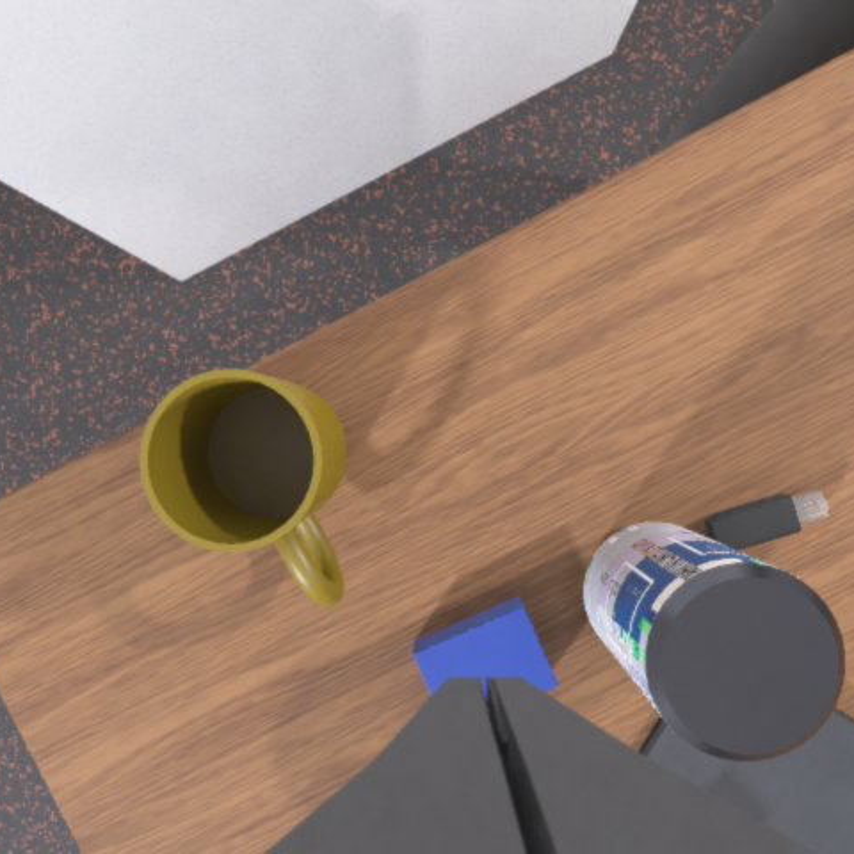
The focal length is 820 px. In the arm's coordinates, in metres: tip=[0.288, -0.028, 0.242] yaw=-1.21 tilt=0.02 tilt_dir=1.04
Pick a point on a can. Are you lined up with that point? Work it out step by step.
Can: pixel (716, 639)
Going straight down, the gripper lands at: (451, 528)
Offset right in the image ≈ 0.083 m
Offset up in the image ≈ -0.021 m
Image right, in the arm's axes = (cos(yaw), sin(yaw)) = (cos(-1.21), sin(-1.21)) = (0.353, -0.936)
Image up, in the arm's axes = (-sin(yaw), cos(yaw)) = (0.936, 0.353)
Move = offset right × image right + offset up × image up = 0.083 × (0.353, -0.936) + (-0.021) × (0.936, 0.353) = (0.010, -0.085) m
New position = tip + move = (0.288, -0.028) + (0.010, -0.085) = (0.298, -0.113) m
Distance to move = √(0.010² + (-0.085)²) = 0.086 m
Lined up (within 0.02 m)? 0.086 ≥ 0.02, so no
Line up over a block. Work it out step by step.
Block: pixel (486, 650)
Going straight down, the gripper lands at: (451, 528)
Offset right in the image ≈ 0.015 m
Offset up in the image ≈ -0.052 m
Image right, in the arm's axes = (cos(yaw), sin(yaw)) = (cos(-1.21), sin(-1.21)) = (0.353, -0.936)
Image up, in the arm's axes = (-sin(yaw), cos(yaw)) = (0.936, 0.353)
Move = offset right × image right + offset up × image up = 0.015 × (0.353, -0.936) + (-0.052) × (0.936, 0.353) = (-0.043, -0.032) m
New position = tip + move = (0.288, -0.028) + (-0.043, -0.032) = (0.245, -0.060) m
Distance to move = √((-0.043)² + (-0.032)²) = 0.054 m
Lined up before moving (within 0.02 m)? 0.054 ≥ 0.02, so no
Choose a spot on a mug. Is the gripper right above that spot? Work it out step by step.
Mug: pixel (248, 470)
Going straight down, the gripper lands at: (451, 528)
Offset right in the image ≈ -0.096 m
Offset up in the image ≈ 0.029 m
Image right, in the arm's axes = (cos(yaw), sin(yaw)) = (cos(-1.21), sin(-1.21)) = (0.353, -0.936)
Image up, in the arm's axes = (-sin(yaw), cos(yaw)) = (0.936, 0.353)
Move = offset right × image right + offset up × image up = -0.096 × (0.353, -0.936) + 0.029 × (0.936, 0.353) = (-0.007, 0.100) m
New position = tip + move = (0.288, -0.028) + (-0.007, 0.100) = (0.281, 0.072) m
Distance to move = √((-0.007)² + 0.100²) = 0.100 m
Lined up (within 0.02 m)? 0.100 ≥ 0.02, so no
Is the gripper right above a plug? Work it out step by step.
Plug: pixel (765, 518)
Going straight down, the gripper lands at: (451, 528)
Offset right in the image ≈ 0.142 m
Offset up in the image ≈ 0.006 m
Image right, in the arm's axes = (cos(yaw), sin(yaw)) = (cos(-1.21), sin(-1.21)) = (0.353, -0.936)
Image up, in the arm's axes = (-sin(yaw), cos(yaw)) = (0.936, 0.353)
Move = offset right × image right + offset up × image up = 0.142 × (0.353, -0.936) + 0.006 × (0.936, 0.353) = (0.056, -0.131) m
New position = tip + move = (0.288, -0.028) + (0.056, -0.131) = (0.344, -0.159) m
Distance to move = √(0.056² + (-0.131)²) = 0.142 m
Lined up (within 0.02 m)? 0.142 ≥ 0.02, so no
